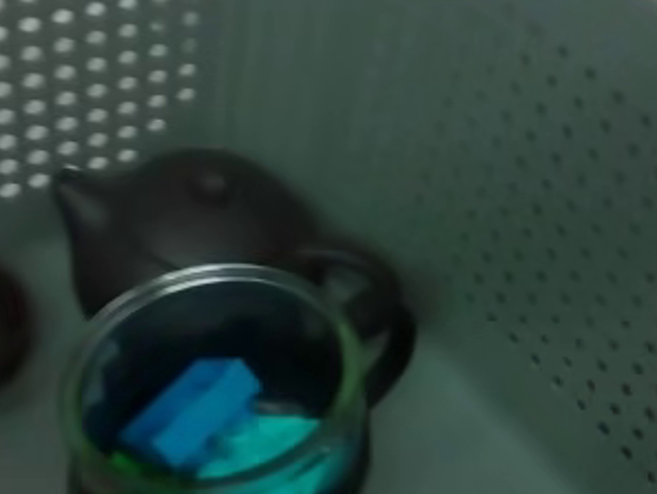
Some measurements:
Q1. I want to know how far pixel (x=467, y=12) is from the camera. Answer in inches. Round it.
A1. roughly 15in

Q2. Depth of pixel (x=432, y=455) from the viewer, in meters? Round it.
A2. roughly 0.43m

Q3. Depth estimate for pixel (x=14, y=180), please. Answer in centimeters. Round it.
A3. roughly 43cm

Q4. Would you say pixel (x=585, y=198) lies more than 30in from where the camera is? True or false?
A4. false

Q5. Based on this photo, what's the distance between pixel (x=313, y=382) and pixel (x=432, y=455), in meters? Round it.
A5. roughly 0.09m

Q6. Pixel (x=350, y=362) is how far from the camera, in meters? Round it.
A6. roughly 0.34m

